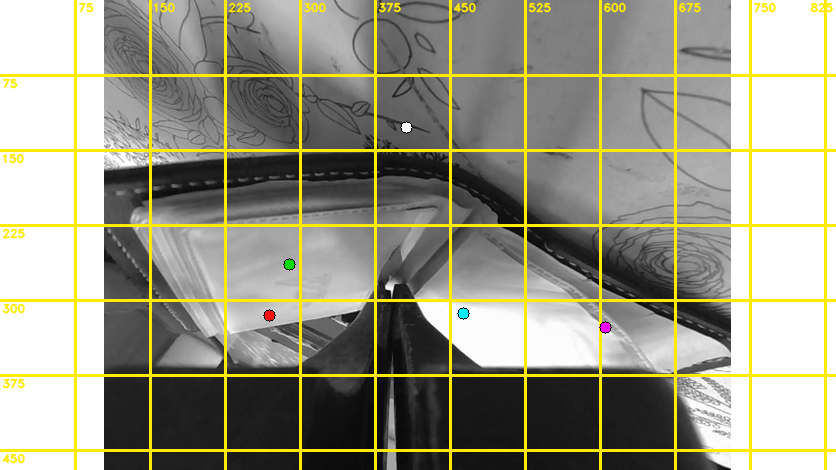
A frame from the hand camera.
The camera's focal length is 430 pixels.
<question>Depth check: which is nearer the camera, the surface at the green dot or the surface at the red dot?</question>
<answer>the surface at the green dot</answer>
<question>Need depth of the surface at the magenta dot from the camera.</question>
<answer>approx. 4.7 inches</answer>
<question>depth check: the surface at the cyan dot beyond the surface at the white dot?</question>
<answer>yes</answer>
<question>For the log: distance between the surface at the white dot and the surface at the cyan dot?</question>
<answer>approx. 3.0 inches</answer>
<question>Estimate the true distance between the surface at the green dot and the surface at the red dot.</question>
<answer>approx. 1.2 inches</answer>
